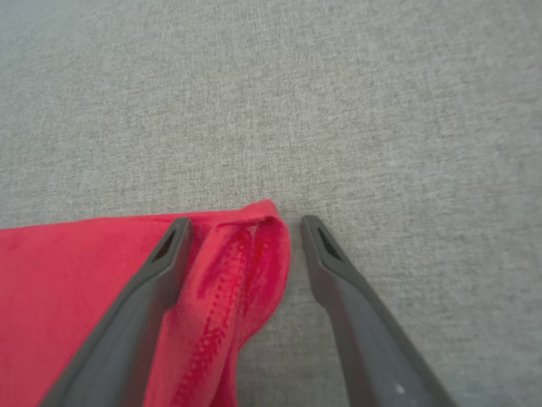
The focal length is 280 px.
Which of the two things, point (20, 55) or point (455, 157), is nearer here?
point (455, 157)

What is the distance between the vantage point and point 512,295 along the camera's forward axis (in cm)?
8.9

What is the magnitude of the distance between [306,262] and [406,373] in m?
0.04

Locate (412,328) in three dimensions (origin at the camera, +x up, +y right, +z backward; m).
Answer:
(-0.038, 0.042, -0.089)

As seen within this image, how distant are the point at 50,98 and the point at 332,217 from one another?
0.522 feet

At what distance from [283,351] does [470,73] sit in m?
0.12

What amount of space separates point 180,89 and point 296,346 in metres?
0.12

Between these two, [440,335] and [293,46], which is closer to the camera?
[440,335]

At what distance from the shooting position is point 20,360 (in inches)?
3.63

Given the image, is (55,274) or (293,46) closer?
(55,274)

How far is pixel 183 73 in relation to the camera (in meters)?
0.13

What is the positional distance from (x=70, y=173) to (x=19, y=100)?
0.236 ft

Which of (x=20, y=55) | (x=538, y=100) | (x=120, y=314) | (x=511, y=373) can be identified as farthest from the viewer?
(x=20, y=55)

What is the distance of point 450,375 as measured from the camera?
8.4 centimetres

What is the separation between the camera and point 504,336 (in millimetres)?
86

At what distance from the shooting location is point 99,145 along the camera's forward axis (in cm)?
12.1

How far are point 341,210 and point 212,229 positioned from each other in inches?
1.81

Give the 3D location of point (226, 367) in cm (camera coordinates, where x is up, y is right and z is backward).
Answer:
(-5.2, -1.4, -8.7)

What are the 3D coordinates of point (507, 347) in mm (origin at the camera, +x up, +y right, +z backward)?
(-41, 67, -85)

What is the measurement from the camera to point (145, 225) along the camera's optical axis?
104 mm

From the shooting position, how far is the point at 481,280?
9.1 cm

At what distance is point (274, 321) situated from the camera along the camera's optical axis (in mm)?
93

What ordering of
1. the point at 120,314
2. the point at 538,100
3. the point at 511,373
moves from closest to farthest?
the point at 120,314 < the point at 511,373 < the point at 538,100
